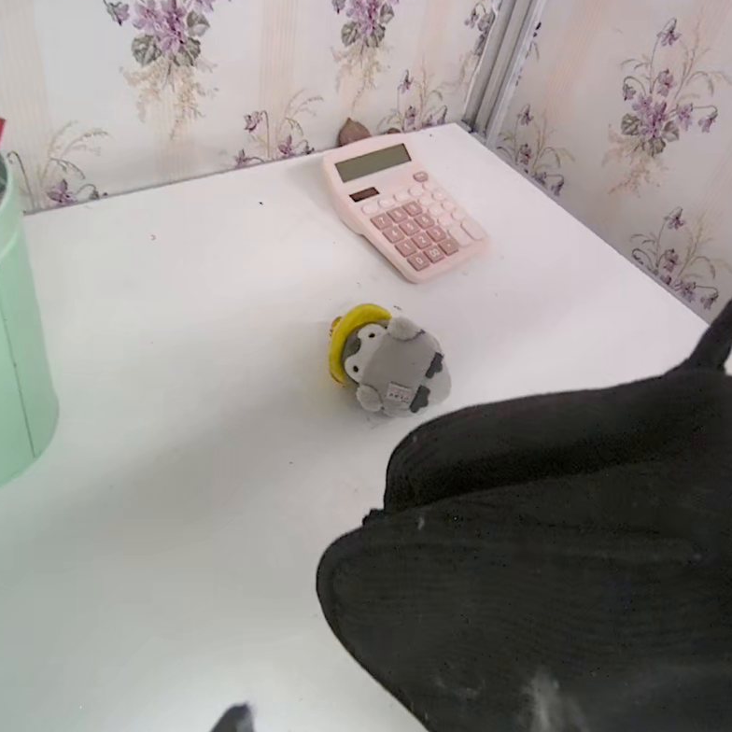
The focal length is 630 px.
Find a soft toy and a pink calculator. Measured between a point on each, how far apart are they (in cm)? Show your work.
Soft toy: pixel (387, 363), depth ≈ 41.6 cm
Pink calculator: pixel (394, 204), depth ≈ 59.5 cm
Gap across the image ≈ 14.4 cm
Depth gap = 59.5 − 41.6 = 17.9 cm
Straight-line distance = √(gap across the image² + depth gap²) = √(14.4² + 17.9²) = 23.0 cm
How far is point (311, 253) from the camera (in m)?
0.55
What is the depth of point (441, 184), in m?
0.68
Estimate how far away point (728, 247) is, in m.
0.71
